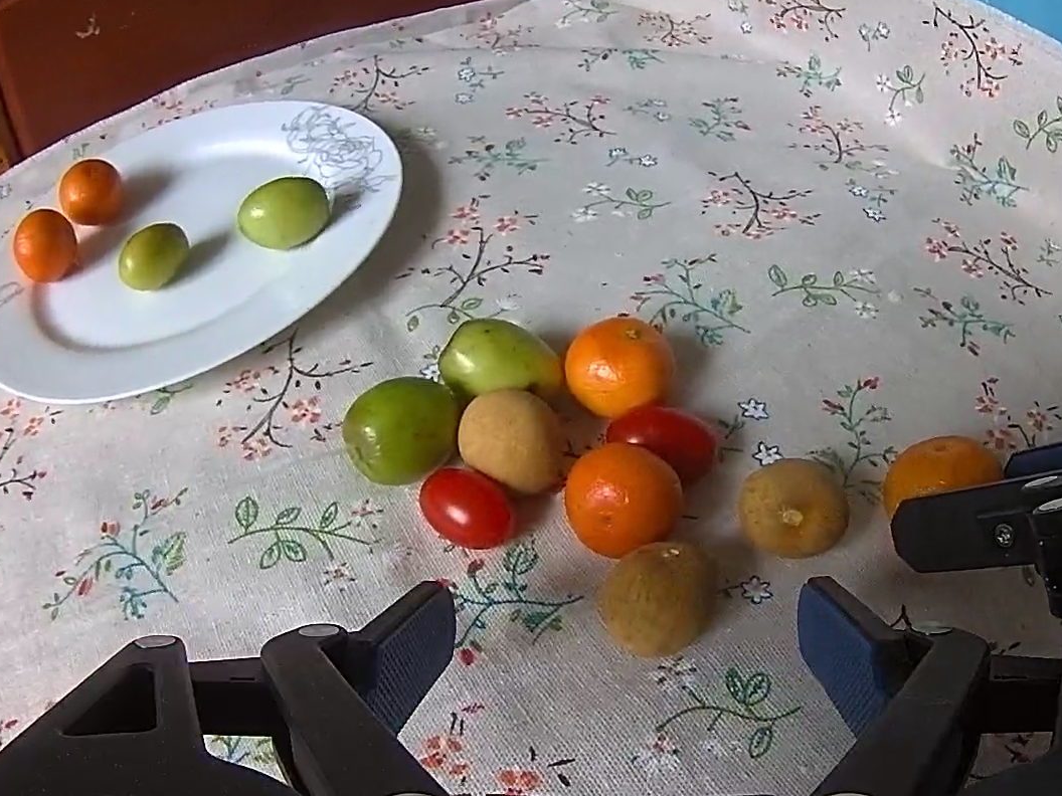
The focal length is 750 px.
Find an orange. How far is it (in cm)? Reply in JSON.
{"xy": [622, 491], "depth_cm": 18.6}
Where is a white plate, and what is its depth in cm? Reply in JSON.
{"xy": [85, 338], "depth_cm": 23.5}
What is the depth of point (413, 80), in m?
0.372
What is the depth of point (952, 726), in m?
0.075
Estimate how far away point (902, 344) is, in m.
0.264
